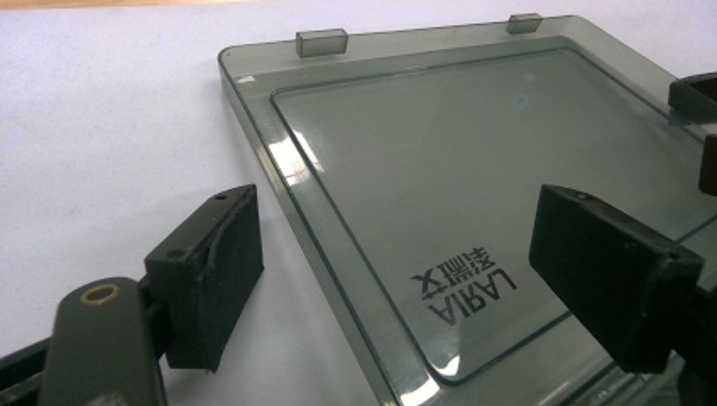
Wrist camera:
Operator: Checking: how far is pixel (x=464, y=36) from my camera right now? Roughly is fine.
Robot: Approx. 19 cm.
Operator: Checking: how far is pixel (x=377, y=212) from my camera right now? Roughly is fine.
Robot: Approx. 12 cm.
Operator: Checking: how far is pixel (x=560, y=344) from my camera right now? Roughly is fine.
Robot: Approx. 11 cm.
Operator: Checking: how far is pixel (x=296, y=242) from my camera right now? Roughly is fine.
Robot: Approx. 11 cm.
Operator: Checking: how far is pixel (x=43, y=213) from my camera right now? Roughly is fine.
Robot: Approx. 10 cm.
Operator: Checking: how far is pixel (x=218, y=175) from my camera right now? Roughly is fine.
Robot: Approx. 11 cm.
